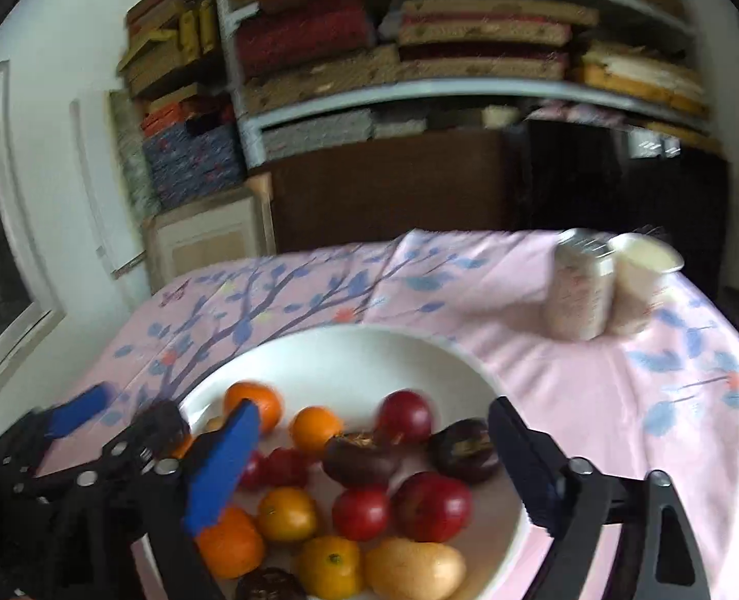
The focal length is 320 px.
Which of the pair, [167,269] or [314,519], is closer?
[314,519]

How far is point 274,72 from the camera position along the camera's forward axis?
817 millimetres

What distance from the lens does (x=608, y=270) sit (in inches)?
8.26

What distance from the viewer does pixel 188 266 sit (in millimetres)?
1148

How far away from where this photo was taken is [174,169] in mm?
1141

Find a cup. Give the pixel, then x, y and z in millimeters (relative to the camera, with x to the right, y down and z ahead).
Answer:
(641,284), at (233, -17, 198)

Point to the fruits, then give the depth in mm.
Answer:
(374, 510), 127 mm

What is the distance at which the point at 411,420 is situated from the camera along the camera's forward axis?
0.177 meters

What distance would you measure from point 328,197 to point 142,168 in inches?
38.26

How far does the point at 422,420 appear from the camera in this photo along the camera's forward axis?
0.178 m

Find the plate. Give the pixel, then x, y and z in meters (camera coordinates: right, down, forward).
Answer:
(353, 356), at (-0.013, 0.047, 0.263)

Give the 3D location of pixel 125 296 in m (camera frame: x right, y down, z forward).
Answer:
(-1.075, -0.031, 1.096)

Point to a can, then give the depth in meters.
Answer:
[579,289], 0.224 meters

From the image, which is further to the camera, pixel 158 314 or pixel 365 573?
pixel 158 314

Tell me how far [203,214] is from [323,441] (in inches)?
46.00

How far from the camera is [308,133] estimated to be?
985 mm

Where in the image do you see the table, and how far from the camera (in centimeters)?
(605, 407), 18.1 centimeters

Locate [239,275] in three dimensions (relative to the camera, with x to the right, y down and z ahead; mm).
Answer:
(-208, -40, 478)

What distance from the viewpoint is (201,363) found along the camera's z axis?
311 mm

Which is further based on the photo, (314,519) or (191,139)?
(191,139)

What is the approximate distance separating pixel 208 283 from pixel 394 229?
0.685m

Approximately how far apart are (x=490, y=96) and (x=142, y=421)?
118.7 centimetres
